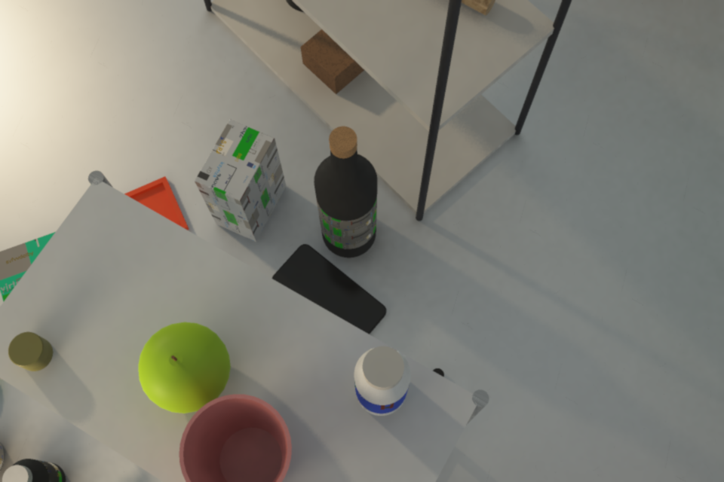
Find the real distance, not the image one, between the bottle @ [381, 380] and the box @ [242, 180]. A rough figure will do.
49 centimetres

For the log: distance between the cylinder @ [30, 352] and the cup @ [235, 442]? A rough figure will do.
19 centimetres

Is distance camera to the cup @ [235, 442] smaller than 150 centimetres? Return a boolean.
true

